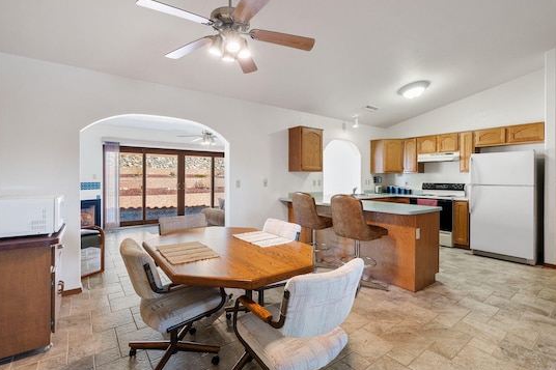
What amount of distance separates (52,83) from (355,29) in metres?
3.14

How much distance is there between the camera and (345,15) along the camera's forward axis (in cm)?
254

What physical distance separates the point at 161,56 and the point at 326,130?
320 cm

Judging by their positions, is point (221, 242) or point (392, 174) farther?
point (392, 174)

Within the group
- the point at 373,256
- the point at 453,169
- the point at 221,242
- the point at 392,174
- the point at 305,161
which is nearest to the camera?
the point at 221,242

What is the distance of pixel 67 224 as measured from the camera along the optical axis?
2.87 m

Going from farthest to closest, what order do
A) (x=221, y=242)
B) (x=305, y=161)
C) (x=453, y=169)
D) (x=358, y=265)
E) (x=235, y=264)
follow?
(x=453, y=169), (x=305, y=161), (x=221, y=242), (x=235, y=264), (x=358, y=265)

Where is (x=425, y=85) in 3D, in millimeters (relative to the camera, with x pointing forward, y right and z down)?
(4289, 2329, -1575)

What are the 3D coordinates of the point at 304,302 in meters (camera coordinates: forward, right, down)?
(1.16, 0.11, 0.49)

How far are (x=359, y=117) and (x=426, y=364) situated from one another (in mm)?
4439

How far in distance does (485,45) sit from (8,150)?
5.41 meters

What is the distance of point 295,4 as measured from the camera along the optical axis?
2.32 m

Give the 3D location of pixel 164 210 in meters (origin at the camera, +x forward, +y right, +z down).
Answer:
(7.21, -3.00, 0.68)

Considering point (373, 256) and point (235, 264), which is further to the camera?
point (373, 256)

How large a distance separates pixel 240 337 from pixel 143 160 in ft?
20.9

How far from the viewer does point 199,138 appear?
653 cm

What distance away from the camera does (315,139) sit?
182 inches

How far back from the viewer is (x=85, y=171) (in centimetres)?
578

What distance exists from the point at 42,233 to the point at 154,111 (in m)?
1.85

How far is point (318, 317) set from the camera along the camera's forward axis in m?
1.21

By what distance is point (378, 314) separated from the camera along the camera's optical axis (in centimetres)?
252

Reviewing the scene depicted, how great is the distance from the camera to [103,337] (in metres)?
2.15

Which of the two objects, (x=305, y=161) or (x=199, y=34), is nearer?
(x=199, y=34)
